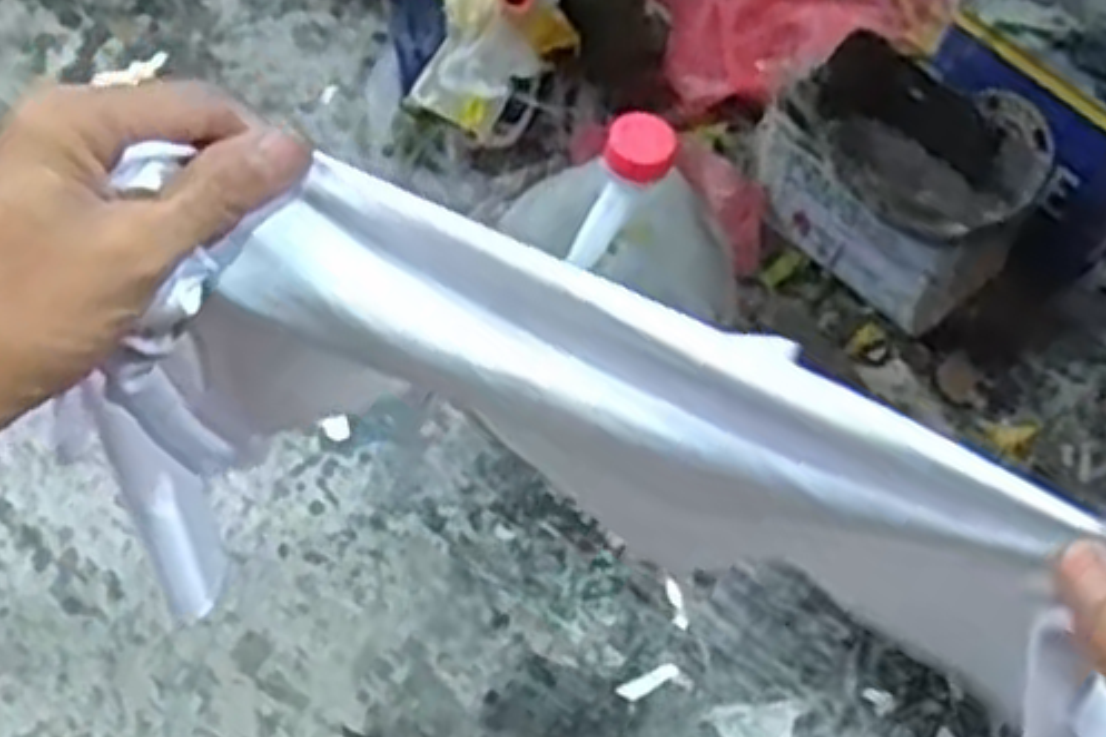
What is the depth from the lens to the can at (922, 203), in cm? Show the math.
Opposite edges: (778, 97), (999, 270)
Real size across the view: about 19.9 cm
Size in the image = sqrt((999 - 778)^2 + (270 - 97)^2) = 281 px
Focal length: about 1490 px
Distance = focal length * real size / size in the image = 1490 * 19.9 / 281 = 105.5 cm
